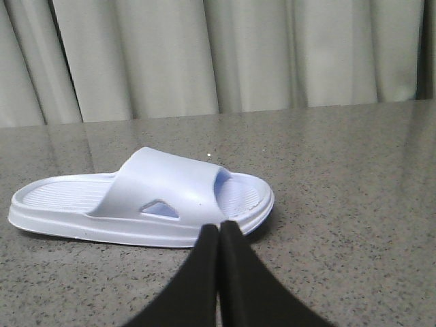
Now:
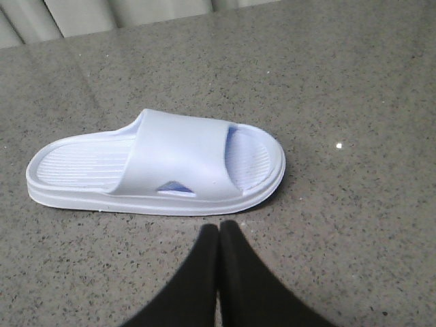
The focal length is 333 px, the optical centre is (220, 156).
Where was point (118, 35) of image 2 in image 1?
[133, 123]
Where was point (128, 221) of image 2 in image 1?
[103, 250]
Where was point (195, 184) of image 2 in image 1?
[180, 204]
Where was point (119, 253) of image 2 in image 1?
[85, 277]
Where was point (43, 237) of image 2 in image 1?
[8, 260]
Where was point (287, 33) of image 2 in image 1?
[283, 128]
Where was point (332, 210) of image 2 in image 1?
[322, 250]
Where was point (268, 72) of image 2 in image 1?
[263, 150]
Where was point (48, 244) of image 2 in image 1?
[11, 266]
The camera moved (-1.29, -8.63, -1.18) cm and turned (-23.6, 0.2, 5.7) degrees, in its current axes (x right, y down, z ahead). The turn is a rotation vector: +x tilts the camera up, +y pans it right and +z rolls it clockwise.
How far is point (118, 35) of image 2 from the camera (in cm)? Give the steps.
Same point in image 1: (133, 123)
Lens distortion: small
Without the rotation = (133, 123) rotated by (23.6, -0.2, -5.7) degrees = (109, -20)
Disparity in y = -20 - 35 = -55 px
Pixels from centre = -20 - 156 = -176 px
Depth = (focal length * move down - pixels from centre * move ahead) / disparity = (333 * (-8.63) - (-176) * (-1.18)) / (-55) = (-2873.79 - 207.68) / (-55) = -3081.47 / (-55) = 56.0 cm
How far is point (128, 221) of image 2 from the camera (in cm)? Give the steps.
Same point in image 1: (103, 250)
Lens distortion: small
Without the rotation = (103, 250) rotated by (23.6, -0.2, -5.7) degrees = (109, 121)
Disparity in y = 121 - 221 = -100 px
Pixels from centre = 121 - 156 = -35 px
Depth = (focal length * move down - pixels from centre * move ahead) / disparity = (333 * (-8.63) - (-35) * (-1.18)) / (-100) = (-2873.79 - 41.3) / (-100) = -2915.09 / (-100) = 29.2 cm
